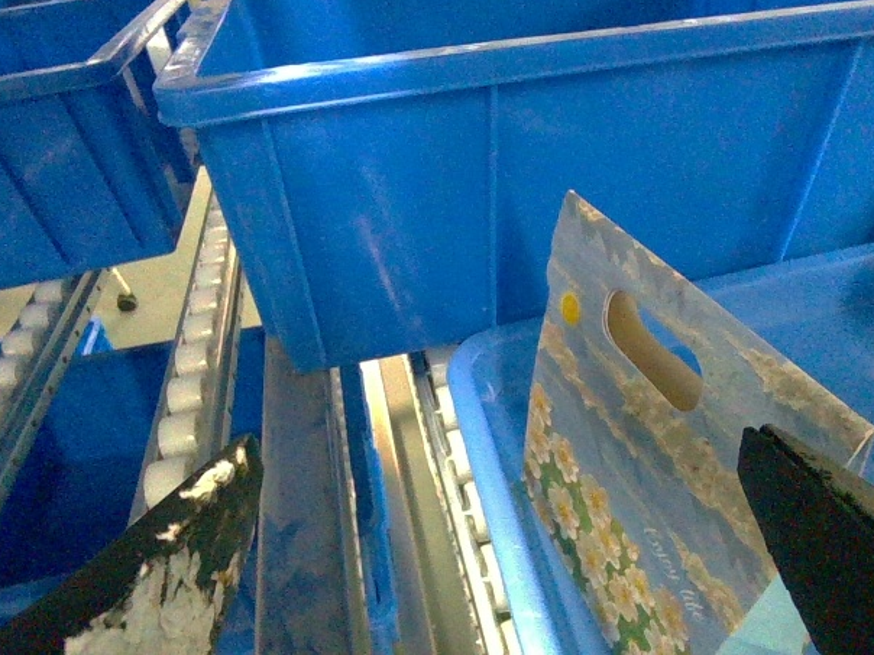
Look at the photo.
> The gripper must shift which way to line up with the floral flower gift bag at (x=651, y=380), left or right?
right
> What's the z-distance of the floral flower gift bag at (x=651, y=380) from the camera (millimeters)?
171 mm
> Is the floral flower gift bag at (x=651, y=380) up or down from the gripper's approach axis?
down
